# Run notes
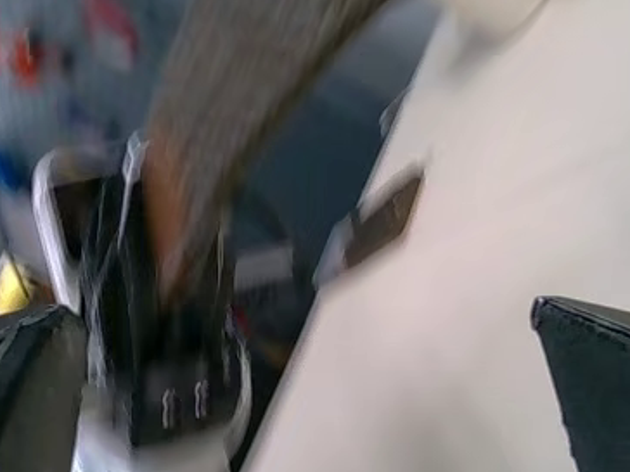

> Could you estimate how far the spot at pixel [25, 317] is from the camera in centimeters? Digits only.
8.2
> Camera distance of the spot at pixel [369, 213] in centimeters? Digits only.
66.9
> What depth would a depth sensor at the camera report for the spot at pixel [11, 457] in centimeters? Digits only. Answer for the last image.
6.3
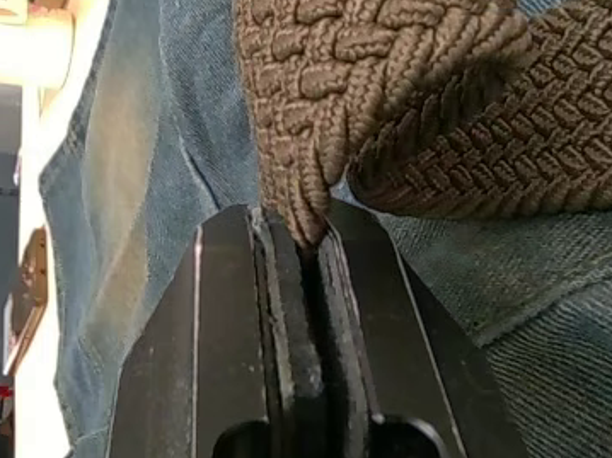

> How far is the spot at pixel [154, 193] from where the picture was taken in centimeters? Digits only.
26.9
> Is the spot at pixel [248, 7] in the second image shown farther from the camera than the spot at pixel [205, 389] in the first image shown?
No.
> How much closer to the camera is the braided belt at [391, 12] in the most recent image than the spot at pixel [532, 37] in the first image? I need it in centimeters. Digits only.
47.0
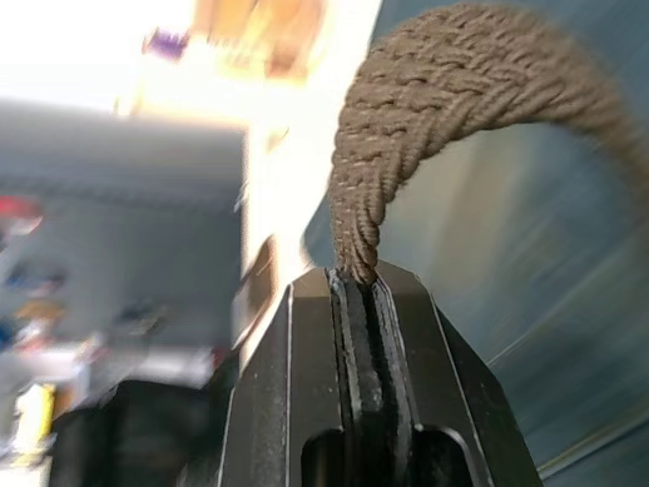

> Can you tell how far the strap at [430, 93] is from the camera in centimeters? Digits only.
7.6
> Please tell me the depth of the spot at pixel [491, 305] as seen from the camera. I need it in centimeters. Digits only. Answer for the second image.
10.7
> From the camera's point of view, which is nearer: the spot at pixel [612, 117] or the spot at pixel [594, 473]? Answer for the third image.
spot at pixel [612, 117]
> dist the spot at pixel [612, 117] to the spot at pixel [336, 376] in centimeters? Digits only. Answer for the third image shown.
5.4
